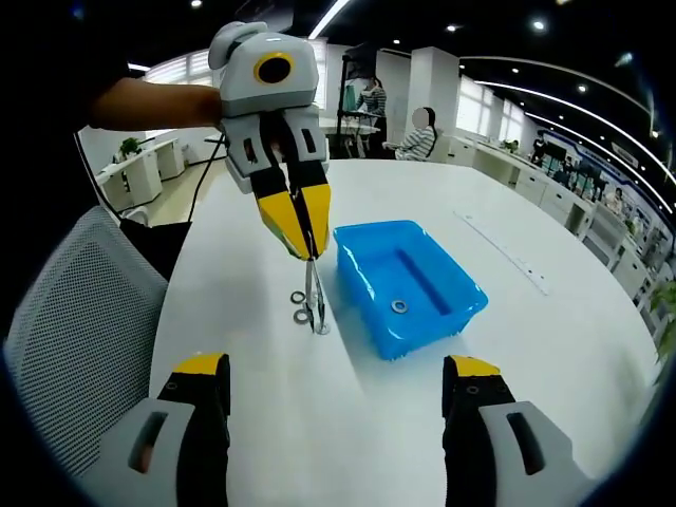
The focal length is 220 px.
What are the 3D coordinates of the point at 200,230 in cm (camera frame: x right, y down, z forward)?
(-26.0, -5.2, 35.9)

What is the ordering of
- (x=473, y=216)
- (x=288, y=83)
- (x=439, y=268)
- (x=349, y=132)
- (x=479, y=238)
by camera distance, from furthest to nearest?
(x=349, y=132), (x=473, y=216), (x=479, y=238), (x=439, y=268), (x=288, y=83)

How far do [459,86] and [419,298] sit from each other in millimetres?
4886

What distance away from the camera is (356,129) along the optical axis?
6.338 ft

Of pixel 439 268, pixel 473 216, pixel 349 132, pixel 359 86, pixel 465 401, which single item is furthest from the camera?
pixel 349 132

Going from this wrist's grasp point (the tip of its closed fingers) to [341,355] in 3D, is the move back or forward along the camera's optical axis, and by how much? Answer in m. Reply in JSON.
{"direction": "forward", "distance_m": 0.074}

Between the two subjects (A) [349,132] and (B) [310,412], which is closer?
(B) [310,412]

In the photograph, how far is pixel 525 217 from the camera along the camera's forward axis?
532 millimetres

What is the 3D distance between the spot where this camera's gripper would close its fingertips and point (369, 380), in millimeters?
76

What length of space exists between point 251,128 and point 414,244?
25.0 centimetres

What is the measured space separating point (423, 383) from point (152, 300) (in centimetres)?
33.9

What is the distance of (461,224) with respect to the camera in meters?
0.428

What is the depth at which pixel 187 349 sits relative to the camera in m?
0.182

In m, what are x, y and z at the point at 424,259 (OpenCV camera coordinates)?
(0.114, 0.001, 0.286)

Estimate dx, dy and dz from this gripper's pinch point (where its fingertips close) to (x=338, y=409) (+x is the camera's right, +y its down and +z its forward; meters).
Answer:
(-0.004, 0.064, 0.031)

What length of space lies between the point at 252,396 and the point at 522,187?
280.4 centimetres

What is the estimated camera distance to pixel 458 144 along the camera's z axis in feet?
8.526

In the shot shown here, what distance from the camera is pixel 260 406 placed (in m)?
0.152

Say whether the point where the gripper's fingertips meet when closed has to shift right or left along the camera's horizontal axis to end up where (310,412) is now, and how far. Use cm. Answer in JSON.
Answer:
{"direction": "left", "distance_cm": 2.8}

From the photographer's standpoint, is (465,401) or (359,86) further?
(359,86)

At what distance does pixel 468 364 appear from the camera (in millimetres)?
88

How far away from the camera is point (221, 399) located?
71mm

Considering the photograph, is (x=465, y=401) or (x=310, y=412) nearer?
(x=465, y=401)

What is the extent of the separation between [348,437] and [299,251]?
0.150 m

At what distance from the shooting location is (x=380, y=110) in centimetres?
189.7

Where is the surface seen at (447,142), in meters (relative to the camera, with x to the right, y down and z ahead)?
(2.018, -2.177, 3.411)

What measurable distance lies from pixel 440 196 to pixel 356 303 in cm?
45.0
